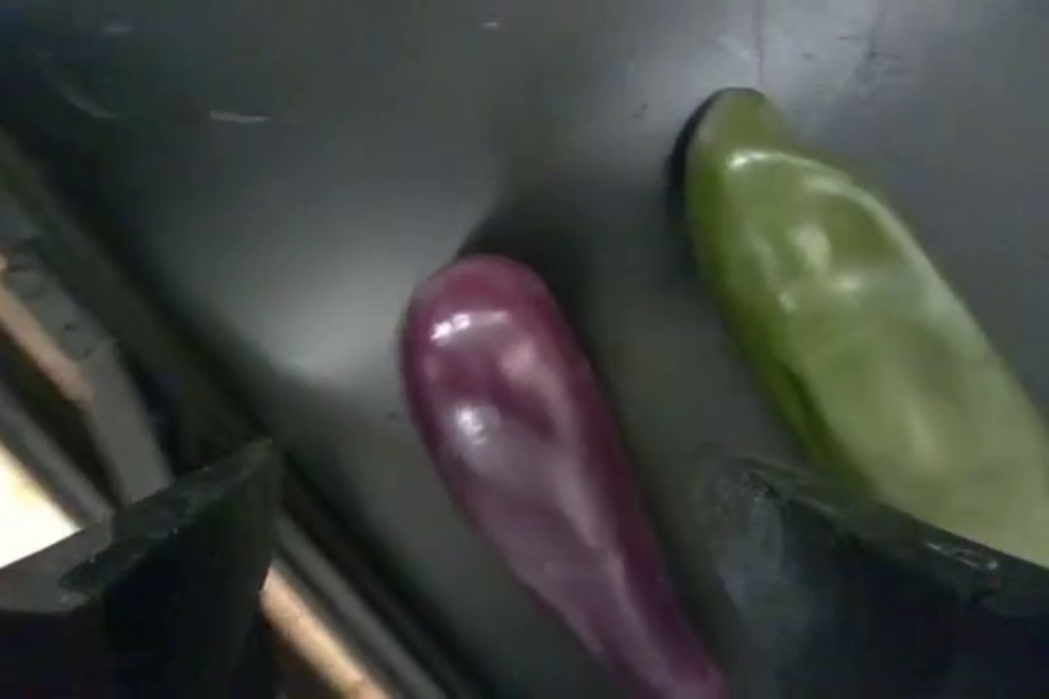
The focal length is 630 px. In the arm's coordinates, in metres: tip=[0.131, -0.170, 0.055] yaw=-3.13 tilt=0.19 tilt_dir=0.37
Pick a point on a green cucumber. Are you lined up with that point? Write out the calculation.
Green cucumber: at (834, 332)
Where the gripper would land: (502, 401)
Error right in the picture ≈ 0.060 m
Error up in the picture ≈ 0.018 m
Picture right, in the arm's axes = (cos(yaw), sin(yaw)) = (cos(-3.13), sin(-3.13)) = (-1.000, -0.012)
Picture up, in the arm's axes = (-sin(yaw), cos(yaw)) = (0.012, -1.000)
Move = error right * picture right + error up * picture up = 0.060 * (-1.000, -0.012) + 0.018 * (0.012, -1.000) = (-0.060, -0.019) m
Goal = tip + move = (0.131, -0.170) + (-0.060, -0.019) = (0.071, -0.189) m
Length of the move = sqrt((-0.060)^2 + (-0.019)^2) = 0.063 m
Lined up (within 0.02 m)? 0.063 >= 0.02, so no
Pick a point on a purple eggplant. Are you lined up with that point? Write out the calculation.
Purple eggplant: at (525, 466)
Where the gripper would land: (502, 401)
Error right in the picture ≈ 0.006 m
Error up in the picture ≈ -0.015 m
Picture right, in the arm's axes = (cos(yaw), sin(yaw)) = (cos(-3.13), sin(-3.13)) = (-1.000, -0.012)
Picture up, in the arm's axes = (-sin(yaw), cos(yaw)) = (0.012, -1.000)
Move = error right * picture right + error up * picture up = 0.006 * (-1.000, -0.012) + (-0.015) * (0.012, -1.000) = (-0.006, 0.015) m
Goal = tip + move = (0.131, -0.170) + (-0.006, 0.015) = (0.125, -0.155) m
Length of the move = sqrt((-0.006)^2 + 0.015^2) = 0.016 m
Lined up (within 0.02 m)? 0.016 < 0.02, so yes
